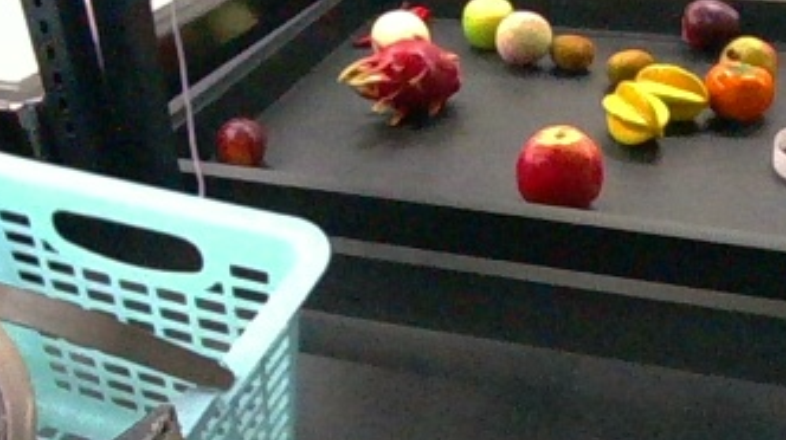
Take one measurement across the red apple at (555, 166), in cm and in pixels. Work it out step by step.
Real span ≈ 8.9 cm
Edge pixels: (517, 166), (602, 166)
Span in pixels = 602 − 517 = 85 px
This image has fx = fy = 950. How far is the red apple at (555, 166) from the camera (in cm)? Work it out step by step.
Distance = focal length × real span ÷ span in pixels = 950 × 8.9 ÷ 85 = 99.5 cm
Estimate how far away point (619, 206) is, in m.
0.999
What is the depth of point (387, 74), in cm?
115.7
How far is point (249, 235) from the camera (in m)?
0.501
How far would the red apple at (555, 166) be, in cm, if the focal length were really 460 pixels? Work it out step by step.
Distance = focal length × real span ÷ span in pixels = 460 × 8.9 ÷ 85 = 48.2 cm
